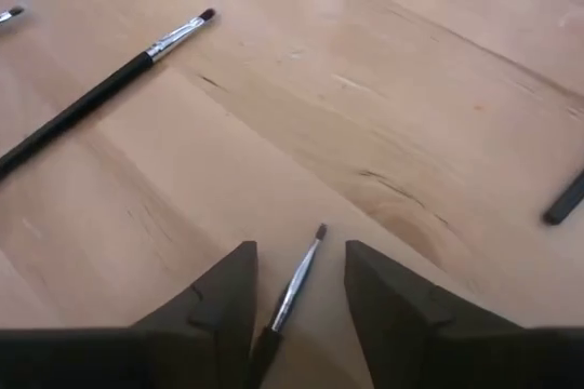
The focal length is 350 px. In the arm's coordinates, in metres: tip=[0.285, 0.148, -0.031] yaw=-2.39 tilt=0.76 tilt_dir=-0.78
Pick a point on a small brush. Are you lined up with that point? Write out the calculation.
Small brush: at (294, 282)
Where the gripper would land if it went straight down: (305, 256)
Gap right in the picture: about -0.004 m
Gap up in the picture: about -0.010 m
Picture right, in the arm's axes = (cos(yaw), sin(yaw)) = (cos(-2.39), sin(-2.39)) = (-0.731, -0.683)
Picture up, in the arm's axes = (-sin(yaw), cos(yaw)) = (0.683, -0.731)
Move = gap right * picture right + gap up * picture up = -0.004 * (-0.731, -0.683) + (-0.010) * (0.683, -0.731) = (-0.004, 0.010) m
Target = tip + move = (0.285, 0.148) + (-0.004, 0.010) = (0.281, 0.158) m
Length of the move = sqrt((-0.004)^2 + 0.010^2) = 0.011 m
Lined up (within 0.02 m)? 0.011 < 0.02, so yes
